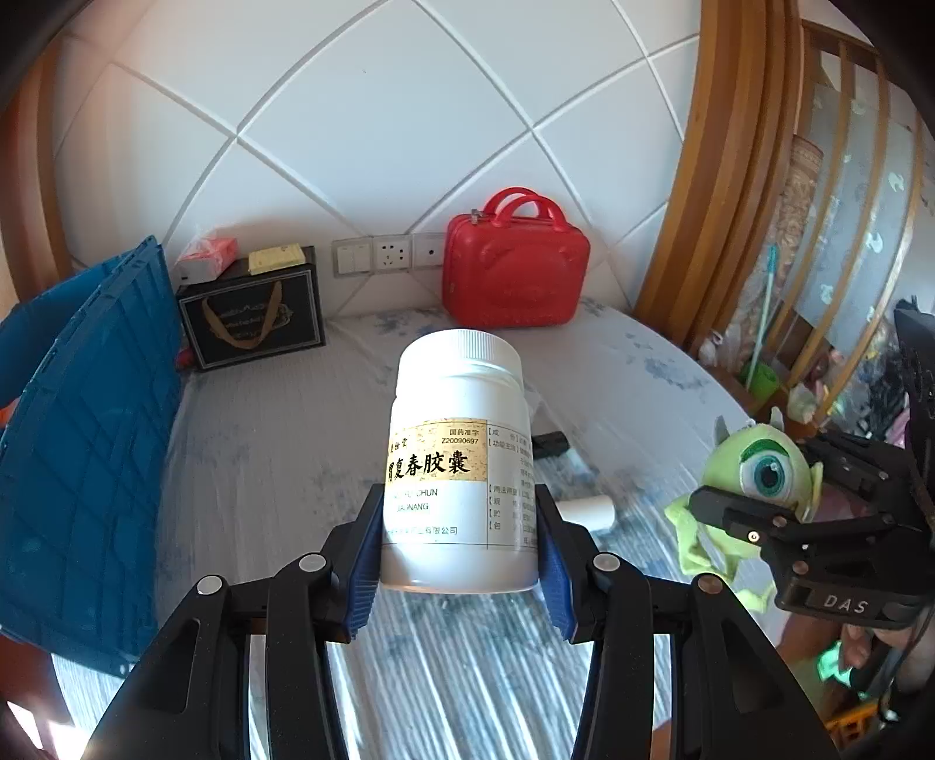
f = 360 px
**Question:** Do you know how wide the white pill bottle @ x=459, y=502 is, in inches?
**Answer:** 1.6 inches

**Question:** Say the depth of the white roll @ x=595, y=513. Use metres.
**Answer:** 0.423 metres

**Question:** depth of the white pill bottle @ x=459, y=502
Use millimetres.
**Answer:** 86 millimetres

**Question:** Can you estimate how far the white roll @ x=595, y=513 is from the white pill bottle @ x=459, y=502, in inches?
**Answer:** 15.7 inches

